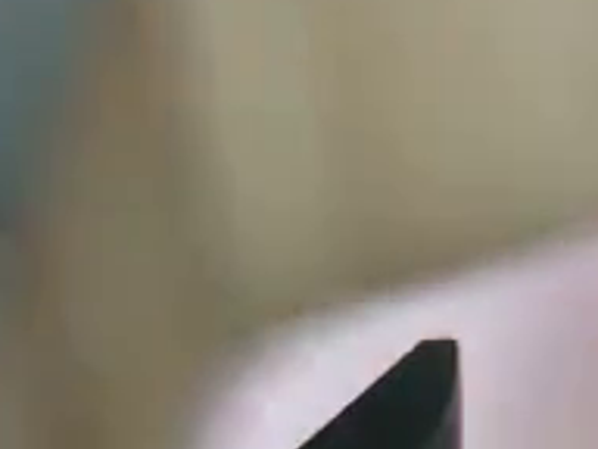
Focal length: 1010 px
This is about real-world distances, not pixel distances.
Point (228, 101) lies at a distance from point (23, 7) of about 15.2 cm.
Taking depth into account, point (88, 447) and point (250, 194) are 15.5 cm apart.
The distance of point (356, 241) from point (241, 216) is about 3.2 cm.
